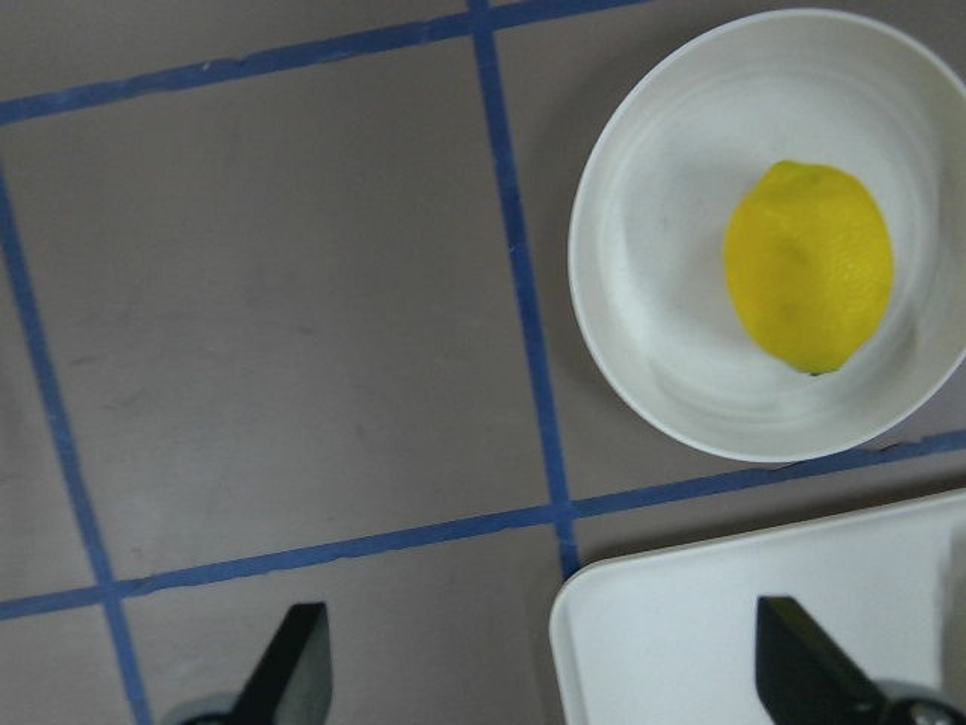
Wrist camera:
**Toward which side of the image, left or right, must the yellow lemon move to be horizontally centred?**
Left.

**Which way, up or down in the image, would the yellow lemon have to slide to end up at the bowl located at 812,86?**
Up.

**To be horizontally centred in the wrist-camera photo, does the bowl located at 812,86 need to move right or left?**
Left.

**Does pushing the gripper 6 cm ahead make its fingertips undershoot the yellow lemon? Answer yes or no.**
Yes.

